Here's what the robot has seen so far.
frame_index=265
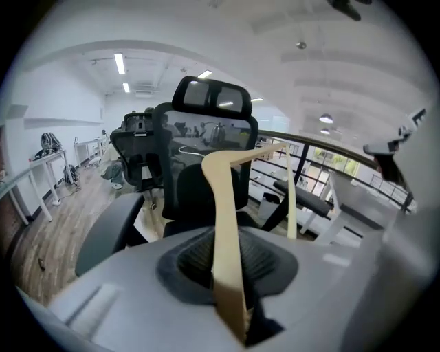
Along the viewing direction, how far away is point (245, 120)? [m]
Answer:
0.506 m
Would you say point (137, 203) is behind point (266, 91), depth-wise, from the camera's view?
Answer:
Nope
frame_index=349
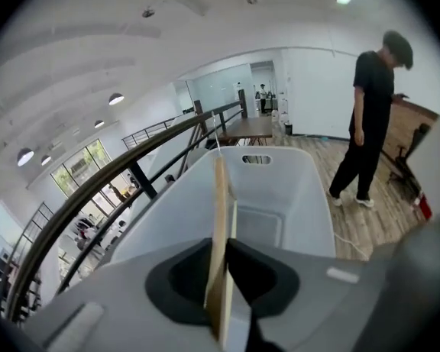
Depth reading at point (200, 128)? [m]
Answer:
3.433 m
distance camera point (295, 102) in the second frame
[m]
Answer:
2.236 m
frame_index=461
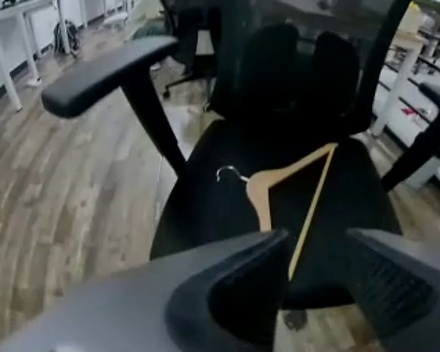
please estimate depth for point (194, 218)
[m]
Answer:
0.447 m
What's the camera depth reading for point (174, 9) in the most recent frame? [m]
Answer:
0.910 m
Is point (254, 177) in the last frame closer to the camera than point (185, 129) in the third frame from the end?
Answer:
Nope
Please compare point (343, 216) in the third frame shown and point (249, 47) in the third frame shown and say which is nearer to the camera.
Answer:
Point (343, 216) in the third frame shown
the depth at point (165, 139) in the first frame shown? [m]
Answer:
0.378 m
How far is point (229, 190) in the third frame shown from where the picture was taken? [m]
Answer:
0.477 m
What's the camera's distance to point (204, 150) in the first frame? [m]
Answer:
0.462 m
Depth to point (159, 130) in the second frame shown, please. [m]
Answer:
4.379 m
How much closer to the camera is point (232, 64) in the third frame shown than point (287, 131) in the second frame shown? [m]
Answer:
2.178 m
